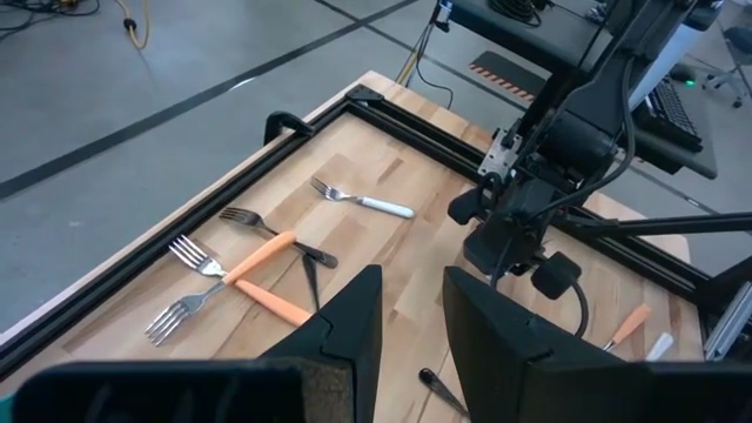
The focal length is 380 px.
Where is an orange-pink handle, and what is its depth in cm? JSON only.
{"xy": [283, 240], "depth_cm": 50.3}
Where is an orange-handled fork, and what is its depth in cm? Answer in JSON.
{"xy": [186, 250], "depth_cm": 46.9}
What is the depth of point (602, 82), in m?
0.38
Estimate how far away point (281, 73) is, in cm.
228.2
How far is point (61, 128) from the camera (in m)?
1.61
